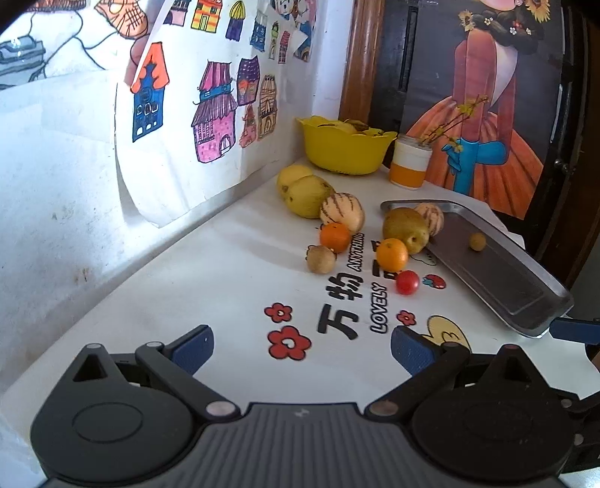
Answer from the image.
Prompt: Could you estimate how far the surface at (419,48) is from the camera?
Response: 60.3 centimeters

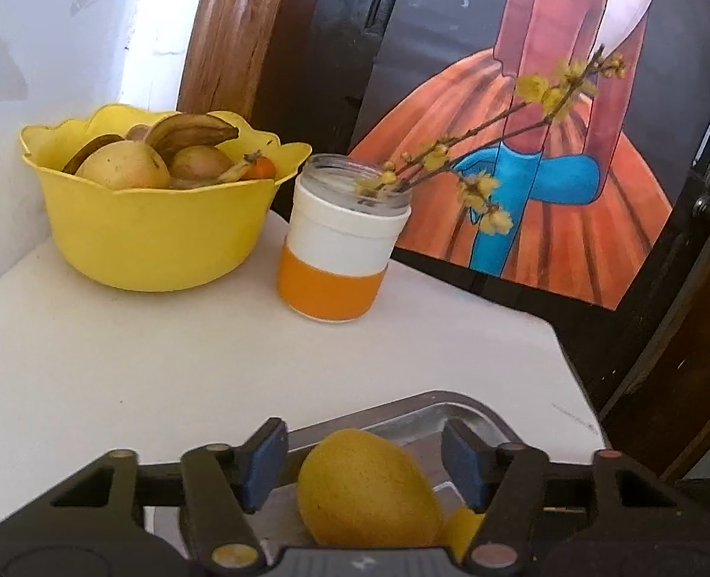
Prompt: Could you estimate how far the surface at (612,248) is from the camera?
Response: 68.0 centimeters

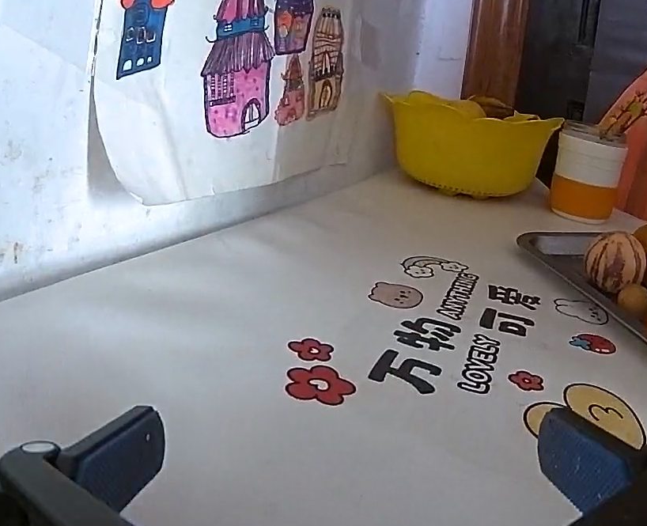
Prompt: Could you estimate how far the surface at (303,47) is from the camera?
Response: 43.7 centimeters

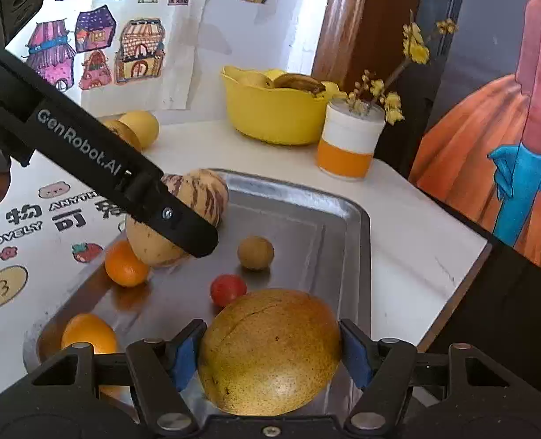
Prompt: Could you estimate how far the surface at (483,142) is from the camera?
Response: 56.7 centimeters

